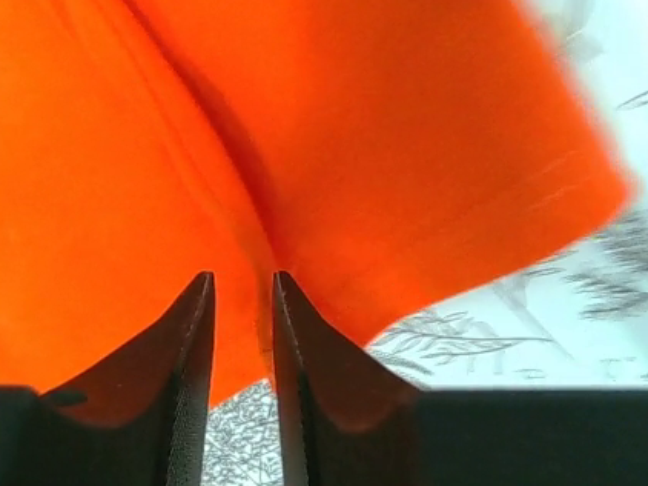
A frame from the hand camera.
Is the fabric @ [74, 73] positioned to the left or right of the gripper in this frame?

left

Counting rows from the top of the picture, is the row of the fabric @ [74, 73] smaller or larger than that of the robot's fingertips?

smaller

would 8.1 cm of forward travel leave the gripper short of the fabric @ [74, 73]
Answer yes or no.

no

